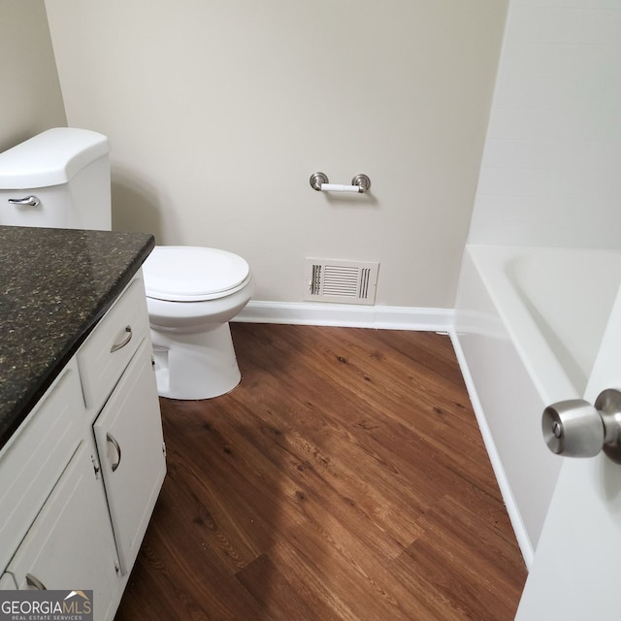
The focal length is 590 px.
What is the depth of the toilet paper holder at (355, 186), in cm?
226.0
